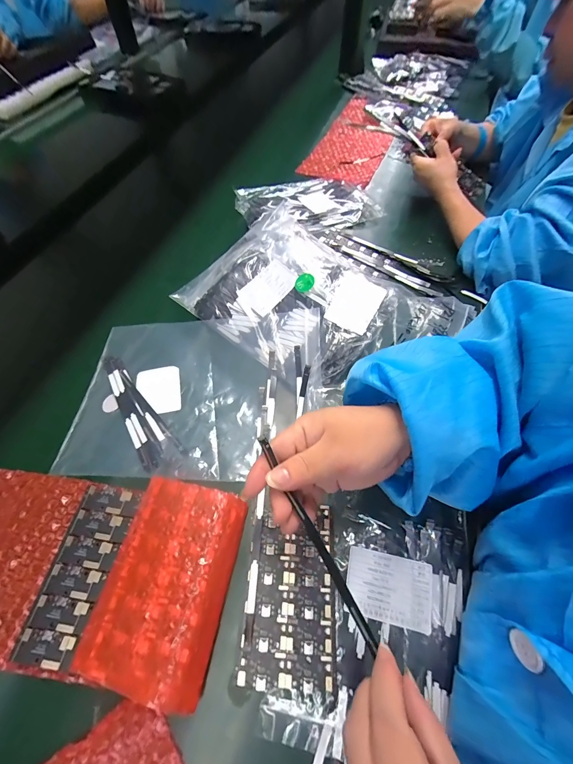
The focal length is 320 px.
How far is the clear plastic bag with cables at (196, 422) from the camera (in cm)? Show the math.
Endpoints: (59, 449), (257, 449)
True size ≈ 23.1 cm
Apparent size = 257 - 59 = 198 px
Distance from the camera = focal length * true size / apparent size = 320 * 23.1 / 198 = 37.3 cm
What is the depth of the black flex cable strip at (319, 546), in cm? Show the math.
Endpoints: (261, 438), (376, 653)
True size ≈ 16.1 cm
Apparent size = sqrt((376 - 261)^2 + (653 - 438)^2) = 244 px
Distance from the camera = focal length * true size / apparent size = 320 * 16.1 / 244 = 21.1 cm
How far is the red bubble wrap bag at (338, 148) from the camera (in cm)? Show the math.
Endpoints: (364, 98), (304, 176)
True size ≈ 21.1 cm
Apparent size = sqrt((364 - 304)^2 + (176 - 98)^2) = 98 px
Distance from the camera = focal length * true size / apparent size = 320 * 21.1 / 98 = 68.9 cm
